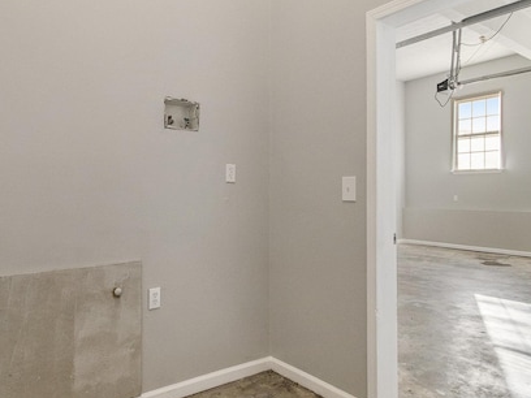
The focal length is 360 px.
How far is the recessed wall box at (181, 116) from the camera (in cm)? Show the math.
Edge pixels: (163, 114), (200, 114)
Actual size ≈ 20.9 cm
Size in the image = 200 - 163 = 37 px
Depth = focal length · actual size / size in the image = 360 · 20.9 / 37 = 203.4 cm
